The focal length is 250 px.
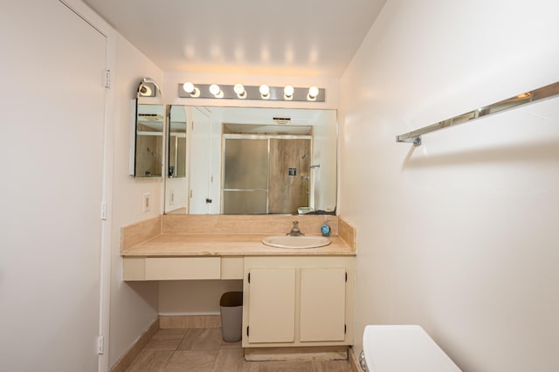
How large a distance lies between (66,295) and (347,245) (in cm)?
167

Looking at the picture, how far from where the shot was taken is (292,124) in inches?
89.1

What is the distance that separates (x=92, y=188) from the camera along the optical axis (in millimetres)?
1390

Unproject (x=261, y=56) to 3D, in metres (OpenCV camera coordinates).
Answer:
(-0.13, -0.96, 1.89)

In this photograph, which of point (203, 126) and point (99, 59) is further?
point (203, 126)

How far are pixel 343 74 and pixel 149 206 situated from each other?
75.3 inches

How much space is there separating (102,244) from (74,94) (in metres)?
0.82

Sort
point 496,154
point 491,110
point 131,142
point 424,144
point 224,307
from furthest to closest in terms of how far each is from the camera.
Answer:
point 224,307 → point 131,142 → point 424,144 → point 496,154 → point 491,110

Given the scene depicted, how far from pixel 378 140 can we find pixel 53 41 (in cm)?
160

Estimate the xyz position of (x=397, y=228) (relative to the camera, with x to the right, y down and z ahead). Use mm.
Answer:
(518, 185, 1112)

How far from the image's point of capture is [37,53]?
1.05 meters

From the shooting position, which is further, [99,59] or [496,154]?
[99,59]

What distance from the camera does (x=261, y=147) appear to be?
2.28 m

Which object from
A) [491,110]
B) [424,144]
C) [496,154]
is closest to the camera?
[491,110]

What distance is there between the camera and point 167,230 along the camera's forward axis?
2188 millimetres

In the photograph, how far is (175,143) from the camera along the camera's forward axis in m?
2.19

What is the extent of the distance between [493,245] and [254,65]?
193 cm

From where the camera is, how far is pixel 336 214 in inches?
88.4

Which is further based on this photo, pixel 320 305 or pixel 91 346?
pixel 320 305

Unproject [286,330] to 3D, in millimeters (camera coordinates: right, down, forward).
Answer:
(51, 990, 1740)

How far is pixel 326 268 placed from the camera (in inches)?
69.0

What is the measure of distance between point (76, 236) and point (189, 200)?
0.97 meters

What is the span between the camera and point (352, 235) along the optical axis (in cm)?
181
